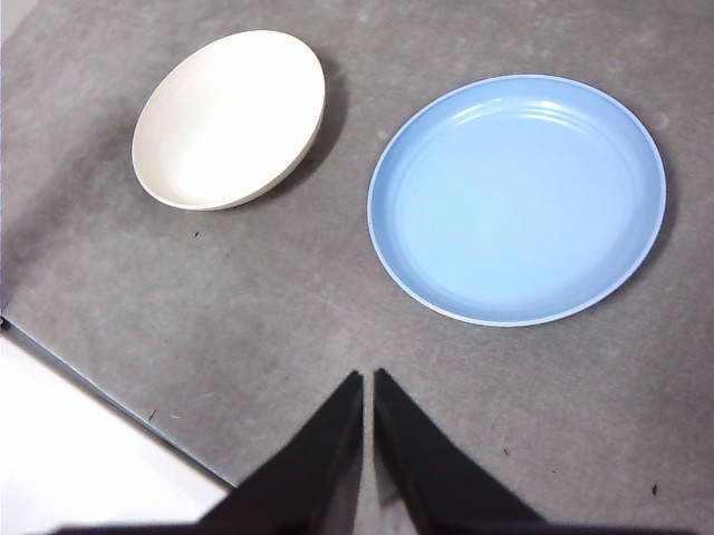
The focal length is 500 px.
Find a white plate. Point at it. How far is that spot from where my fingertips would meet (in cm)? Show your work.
Where the fingertips would meet: pixel (369, 386), depth ≈ 12.3 cm
White plate: pixel (229, 123), depth ≈ 49.3 cm
Forward = object depth − fingertip depth = 49.3 − 12.3 = 37.0 cm
Right of the fingertips ≈ -13.5 cm
Down from the fingertips ≈ -17.0 cm
Total distance = √(forward² + right² + down²) = √(37.0² + (-13.5)² + (-17.0)²) = 42.9 cm
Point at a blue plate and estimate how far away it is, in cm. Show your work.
Pixel: (517, 200)
Edges: (368, 201), (664, 201)
Span in the image = 664 − 368 = 296 px
Physical span ≈ 19.8 cm
Distance from the camera = focal length × physical span / span in the image = 500 × 19.8 / 296 = 33.4 cm
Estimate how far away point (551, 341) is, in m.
0.330
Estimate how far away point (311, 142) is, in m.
0.432
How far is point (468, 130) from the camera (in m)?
0.401
